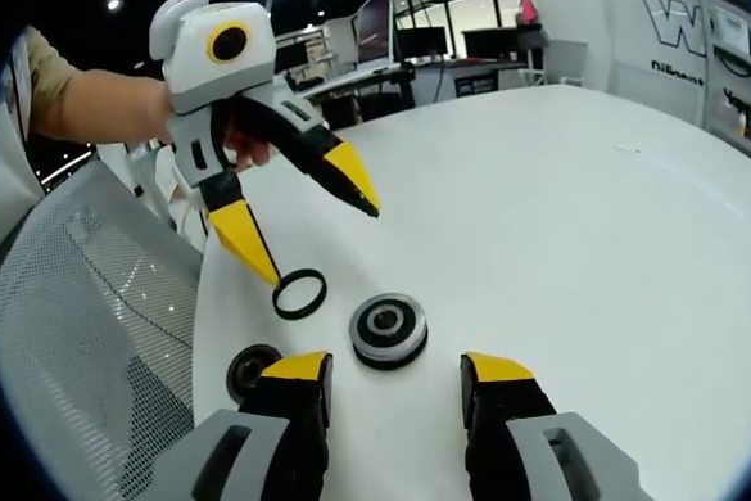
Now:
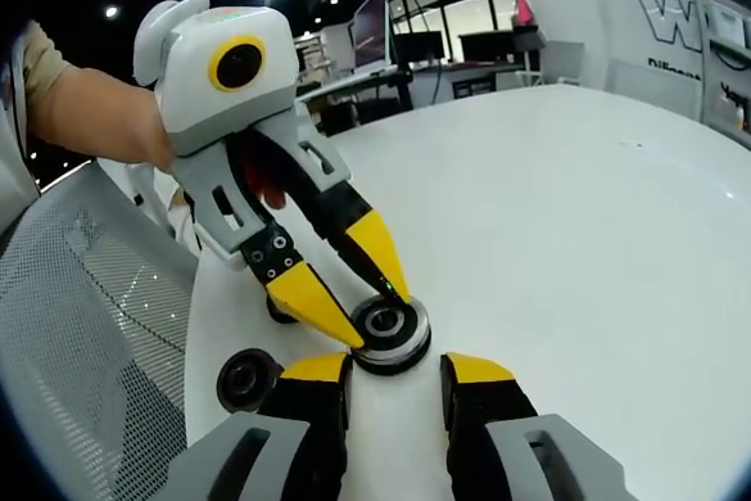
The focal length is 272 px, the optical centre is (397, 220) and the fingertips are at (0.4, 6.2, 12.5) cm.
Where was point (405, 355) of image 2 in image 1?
[404, 351]
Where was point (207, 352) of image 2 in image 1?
[215, 347]
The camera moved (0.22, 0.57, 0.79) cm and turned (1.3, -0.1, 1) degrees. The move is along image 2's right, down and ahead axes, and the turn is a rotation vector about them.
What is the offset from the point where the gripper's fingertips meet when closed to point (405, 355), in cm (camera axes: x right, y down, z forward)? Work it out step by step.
In image 1: (404, 351)
Lens distortion: small
With the camera's turn undone = (404, 351) rotated by (-1.3, 0.1, -1) degrees = (407, 359)
Parallax in y = 359 - 355 = 4 px, too small to triangulate
Depth by eye ~ 11.5 cm
Right of the camera ~ 0.4 cm
Down from the camera ~ 6.2 cm
Offset = (right, down, depth) - fingertips = (0.4, 6.2, 11.5) - (0.4, 6.2, 12.5) = (0.0, 0.0, -1.0) cm
Would closing now pinch that exact spot? yes
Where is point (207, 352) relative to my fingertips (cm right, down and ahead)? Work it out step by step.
In image 1: (215, 347)
Lens distortion: too large to triangulate
Depth by eye ~ 14.1 cm
Right of the camera ~ -13.5 cm
Down from the camera ~ 9.4 cm
Offset = (right, down, depth) - fingertips = (-13.5, 9.4, 14.1) - (0.4, 6.2, 12.5) = (-13.9, 3.2, 1.6) cm
Would closing now pinch that exact spot? no
